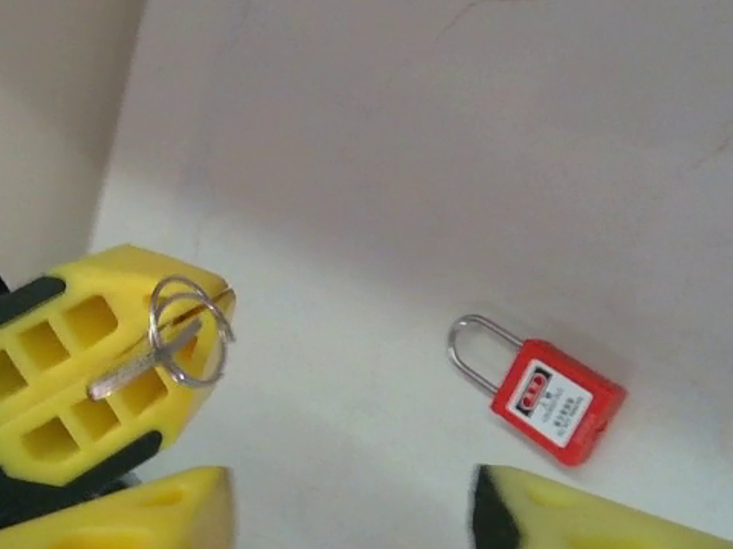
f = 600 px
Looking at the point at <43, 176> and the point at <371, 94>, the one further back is the point at <43, 176>.
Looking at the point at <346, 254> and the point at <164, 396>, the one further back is the point at <346, 254>.
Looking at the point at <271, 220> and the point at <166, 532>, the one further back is the point at <271, 220>.
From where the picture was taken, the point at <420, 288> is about 34.0 cm away.
